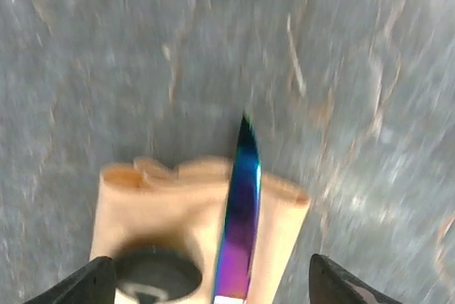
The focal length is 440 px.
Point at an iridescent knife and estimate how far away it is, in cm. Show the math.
Location: (237, 224)
Edges: (220, 241), (255, 247)
Span in the image = √((255 − 220)² + (247 − 241)²) = 36 px
Physical span ≈ 1.8 cm
Depth = focal length × physical span ÷ span in the image = 440 × 1.8 ÷ 36 = 22.0 cm
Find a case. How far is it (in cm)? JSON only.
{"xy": [179, 204], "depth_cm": 21.4}
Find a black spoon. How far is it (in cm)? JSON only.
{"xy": [153, 275], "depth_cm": 22.9}
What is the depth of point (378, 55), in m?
0.196
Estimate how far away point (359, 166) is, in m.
0.217
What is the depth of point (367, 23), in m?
0.191
